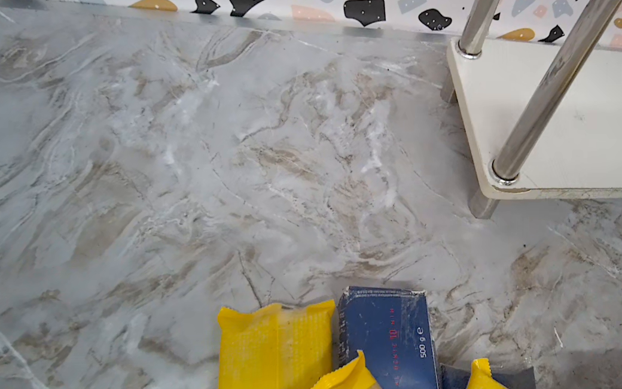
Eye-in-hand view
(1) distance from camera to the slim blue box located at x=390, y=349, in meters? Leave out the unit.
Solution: 0.297
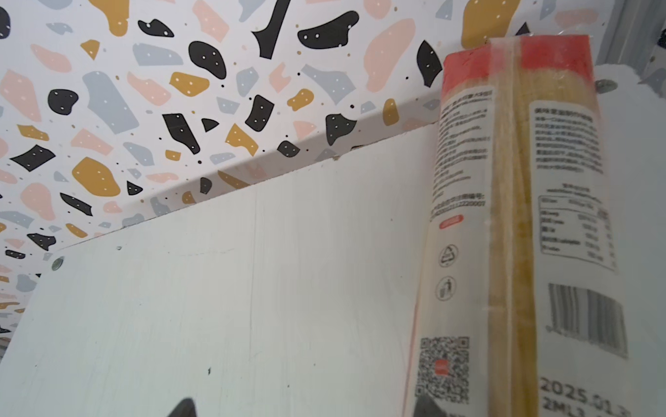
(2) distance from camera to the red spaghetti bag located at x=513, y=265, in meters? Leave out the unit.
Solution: 0.144
